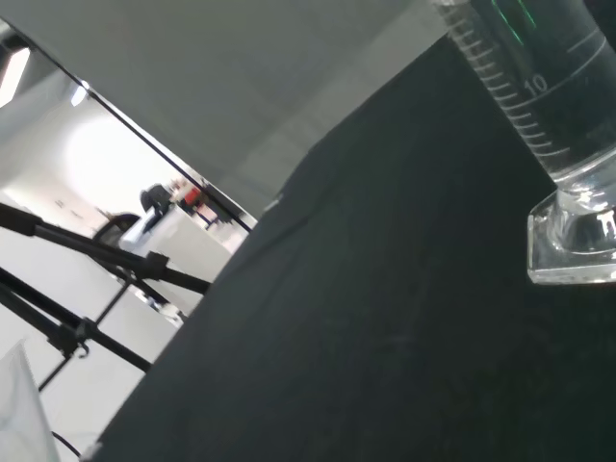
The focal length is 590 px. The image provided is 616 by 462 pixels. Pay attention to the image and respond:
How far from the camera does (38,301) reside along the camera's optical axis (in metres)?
0.908

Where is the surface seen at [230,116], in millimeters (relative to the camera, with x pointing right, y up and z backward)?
(-284, 409, -2088)

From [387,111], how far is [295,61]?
1225 millimetres

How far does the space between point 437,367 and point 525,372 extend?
0.152 ft

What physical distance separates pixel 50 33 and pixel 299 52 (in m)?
0.928

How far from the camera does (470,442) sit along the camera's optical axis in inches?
7.77

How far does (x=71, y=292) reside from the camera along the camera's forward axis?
2177 millimetres

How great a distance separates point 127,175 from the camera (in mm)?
7568

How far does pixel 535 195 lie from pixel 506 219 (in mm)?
17

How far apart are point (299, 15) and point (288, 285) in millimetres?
1440

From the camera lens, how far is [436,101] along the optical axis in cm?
55.8

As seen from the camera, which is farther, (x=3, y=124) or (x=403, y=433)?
(x=3, y=124)

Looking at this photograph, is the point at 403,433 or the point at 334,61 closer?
the point at 403,433

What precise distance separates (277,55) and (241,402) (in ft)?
5.349

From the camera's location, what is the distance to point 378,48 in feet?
5.761

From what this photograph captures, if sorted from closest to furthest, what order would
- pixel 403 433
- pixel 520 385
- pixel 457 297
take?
pixel 520 385 < pixel 403 433 < pixel 457 297

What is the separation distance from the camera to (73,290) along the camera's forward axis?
2.187 m

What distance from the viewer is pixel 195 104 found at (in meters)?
2.100

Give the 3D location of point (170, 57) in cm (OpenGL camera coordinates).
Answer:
(-47.2, 59.2, -200.0)

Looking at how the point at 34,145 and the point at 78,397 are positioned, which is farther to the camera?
the point at 34,145

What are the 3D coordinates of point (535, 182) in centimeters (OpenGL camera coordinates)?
(11.1, 2.4, -29.1)

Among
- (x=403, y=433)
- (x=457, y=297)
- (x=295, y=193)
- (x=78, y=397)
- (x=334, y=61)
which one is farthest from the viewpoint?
(x=78, y=397)

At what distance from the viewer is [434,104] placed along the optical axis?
0.559 meters
